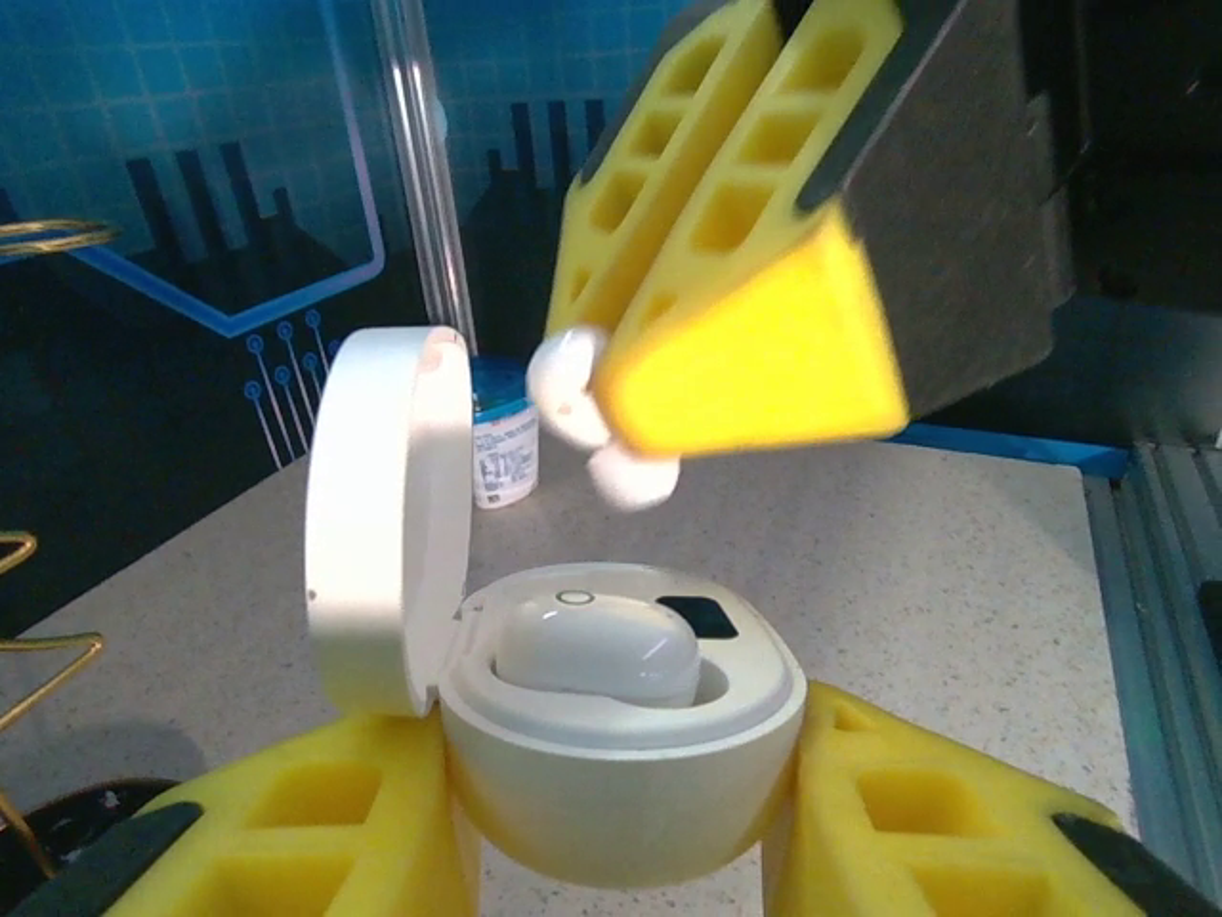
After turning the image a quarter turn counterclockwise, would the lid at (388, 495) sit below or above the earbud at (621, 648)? below
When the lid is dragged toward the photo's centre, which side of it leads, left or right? right
